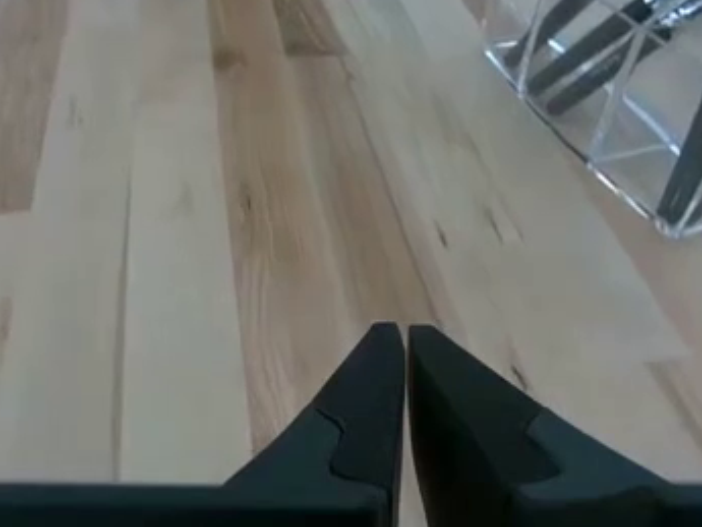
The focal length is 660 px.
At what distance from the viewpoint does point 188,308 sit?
10.28 inches

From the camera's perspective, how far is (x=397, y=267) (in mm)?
284

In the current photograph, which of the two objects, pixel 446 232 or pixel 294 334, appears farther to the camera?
pixel 446 232

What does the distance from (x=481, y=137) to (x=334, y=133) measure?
0.078 m

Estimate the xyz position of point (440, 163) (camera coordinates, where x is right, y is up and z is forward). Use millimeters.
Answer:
(45, 50, 331)

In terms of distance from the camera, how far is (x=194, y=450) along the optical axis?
223 millimetres

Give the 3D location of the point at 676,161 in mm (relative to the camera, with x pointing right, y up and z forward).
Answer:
(155, 49, 316)

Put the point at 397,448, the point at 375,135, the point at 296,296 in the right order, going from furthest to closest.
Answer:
the point at 375,135, the point at 296,296, the point at 397,448

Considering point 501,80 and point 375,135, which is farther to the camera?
point 501,80

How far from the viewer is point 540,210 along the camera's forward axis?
0.315 m

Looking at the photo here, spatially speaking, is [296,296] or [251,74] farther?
[251,74]

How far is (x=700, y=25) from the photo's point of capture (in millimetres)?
324

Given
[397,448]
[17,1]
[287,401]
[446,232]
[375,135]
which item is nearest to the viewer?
[397,448]

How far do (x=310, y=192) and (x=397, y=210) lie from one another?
0.042m

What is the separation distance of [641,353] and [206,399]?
168mm

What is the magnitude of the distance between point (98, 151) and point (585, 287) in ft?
0.772

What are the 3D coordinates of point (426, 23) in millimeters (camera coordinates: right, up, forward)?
(49, 156, 426)

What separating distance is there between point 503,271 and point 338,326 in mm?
78

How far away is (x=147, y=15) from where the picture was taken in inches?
16.15

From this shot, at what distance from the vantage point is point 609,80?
33.7 cm

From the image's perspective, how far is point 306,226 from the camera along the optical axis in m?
0.296

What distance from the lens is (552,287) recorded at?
283 millimetres

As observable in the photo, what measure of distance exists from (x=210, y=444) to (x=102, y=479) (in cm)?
3.5
